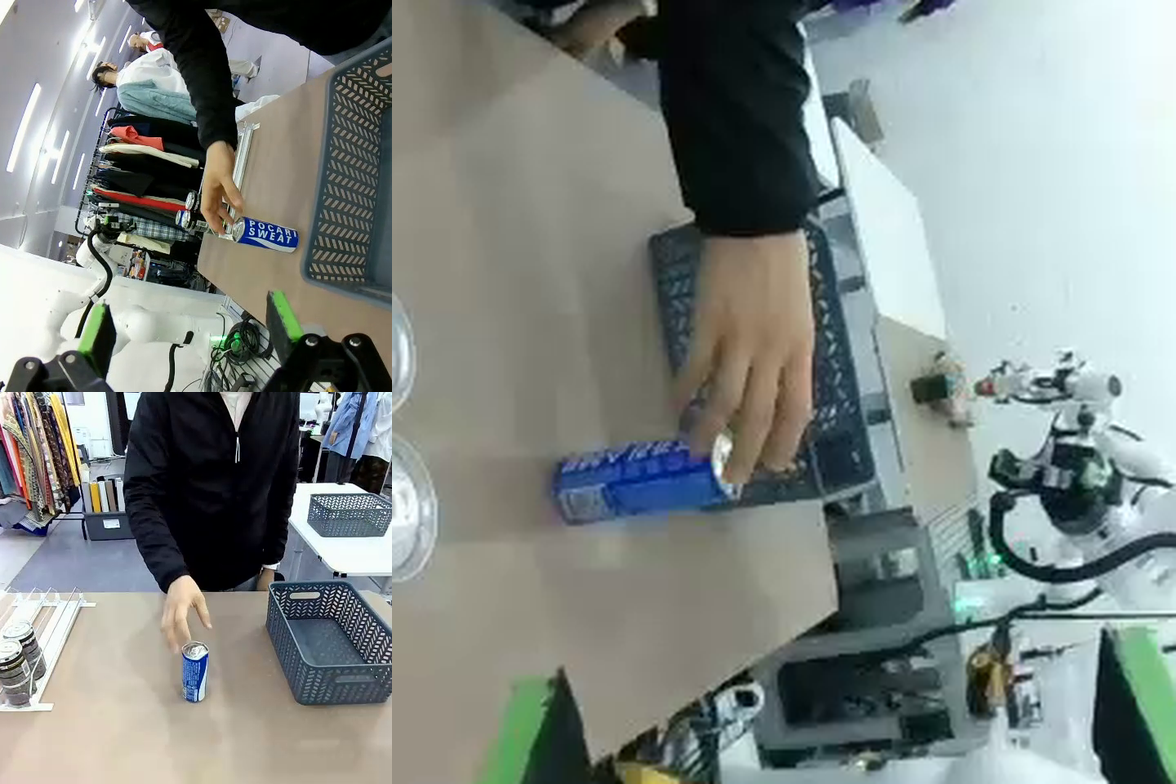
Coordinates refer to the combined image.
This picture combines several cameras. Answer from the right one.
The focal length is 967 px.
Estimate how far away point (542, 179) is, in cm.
74.9
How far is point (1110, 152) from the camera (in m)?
4.066
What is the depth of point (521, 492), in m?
0.641
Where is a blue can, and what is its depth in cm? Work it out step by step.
Location: (639, 479)
Edge pixels: (634, 444), (644, 514)
Size in the image = sqrt((644 - 634)^2 + (514 - 444)^2) = 71 px
Actual size: about 5.1 cm
Depth = focal length * actual size / size in the image = 967 * 5.1 / 71 = 69.5 cm
